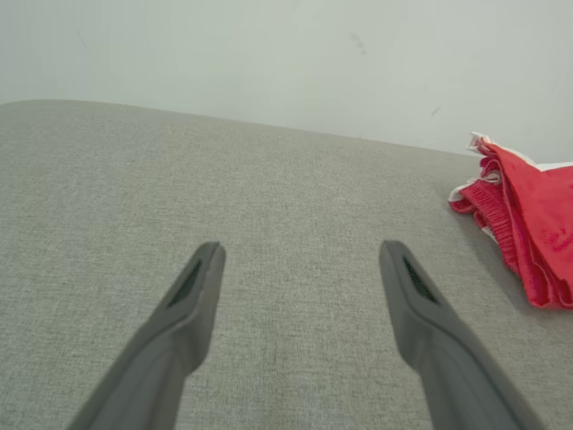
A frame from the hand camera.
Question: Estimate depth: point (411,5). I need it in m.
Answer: Point (411,5) sits about 0.564 m away.

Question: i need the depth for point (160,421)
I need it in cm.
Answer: The camera is 6.5 cm from point (160,421).

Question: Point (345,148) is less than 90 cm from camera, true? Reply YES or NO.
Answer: YES.

